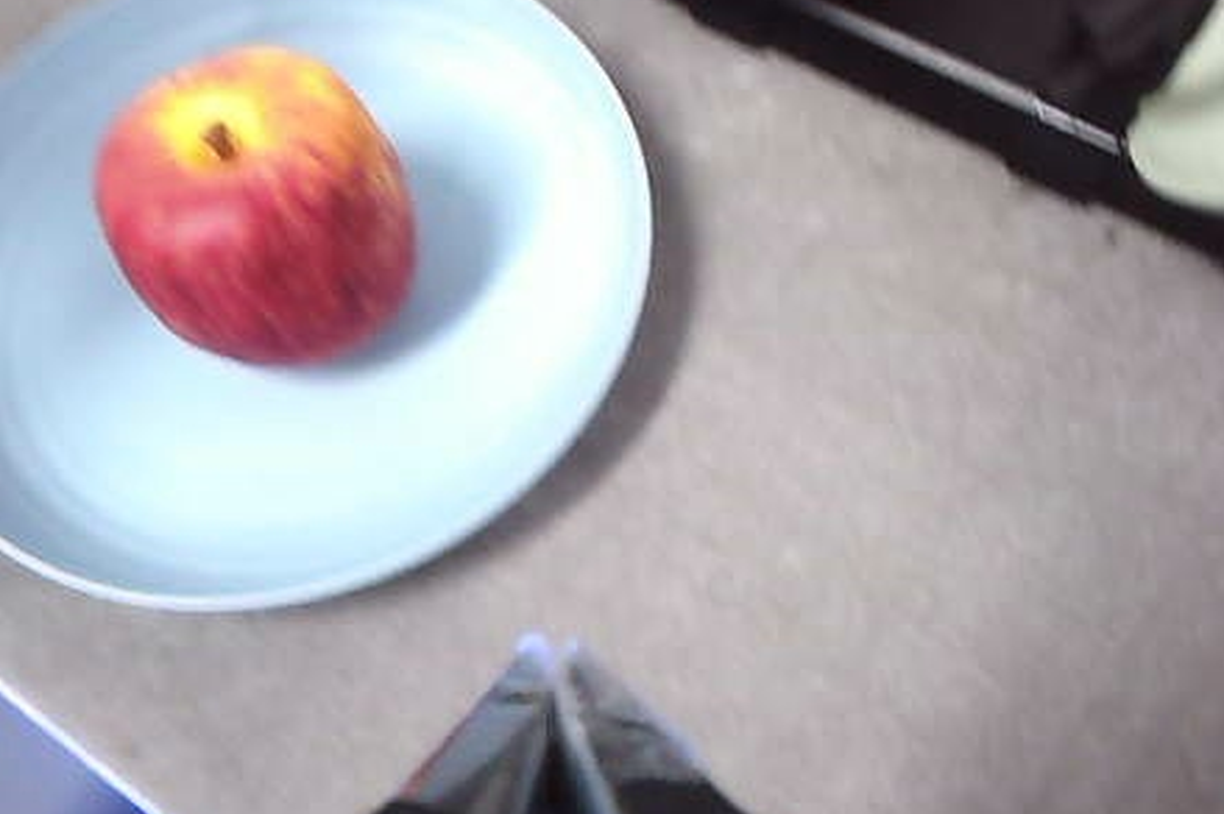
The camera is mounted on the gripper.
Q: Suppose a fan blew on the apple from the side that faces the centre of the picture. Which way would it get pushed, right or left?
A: left
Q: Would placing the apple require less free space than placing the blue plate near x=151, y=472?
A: yes
